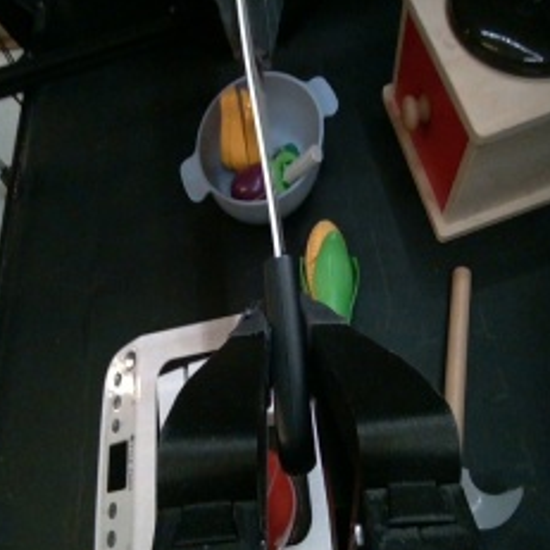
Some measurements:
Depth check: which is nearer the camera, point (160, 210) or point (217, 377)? point (217, 377)
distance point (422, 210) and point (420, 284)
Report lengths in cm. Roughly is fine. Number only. 6
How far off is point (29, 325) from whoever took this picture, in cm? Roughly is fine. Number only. 37
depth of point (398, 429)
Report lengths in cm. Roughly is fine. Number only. 7
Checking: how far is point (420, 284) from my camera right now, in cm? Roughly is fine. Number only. 34
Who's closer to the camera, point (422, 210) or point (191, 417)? point (191, 417)
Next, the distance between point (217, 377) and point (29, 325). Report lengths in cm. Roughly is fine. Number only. 37
